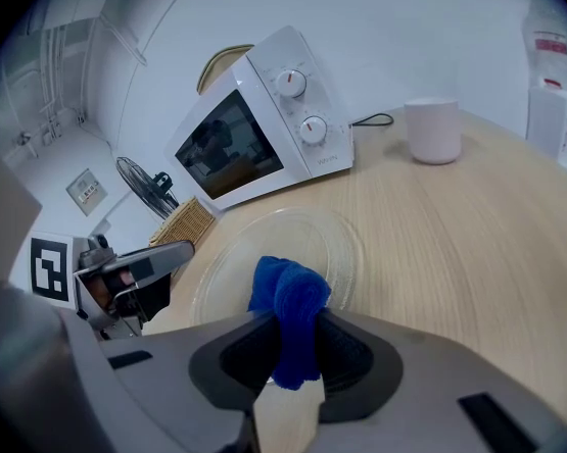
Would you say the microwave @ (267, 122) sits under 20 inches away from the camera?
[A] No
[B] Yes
B
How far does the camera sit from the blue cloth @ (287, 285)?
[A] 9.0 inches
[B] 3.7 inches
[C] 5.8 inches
B
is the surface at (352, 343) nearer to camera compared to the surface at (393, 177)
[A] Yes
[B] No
A
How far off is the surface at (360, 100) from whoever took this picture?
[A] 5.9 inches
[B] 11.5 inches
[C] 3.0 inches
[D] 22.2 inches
D
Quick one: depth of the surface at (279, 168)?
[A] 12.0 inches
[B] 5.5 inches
A
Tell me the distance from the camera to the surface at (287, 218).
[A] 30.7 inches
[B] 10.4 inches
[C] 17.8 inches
B
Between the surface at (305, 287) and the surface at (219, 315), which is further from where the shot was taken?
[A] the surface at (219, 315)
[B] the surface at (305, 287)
A
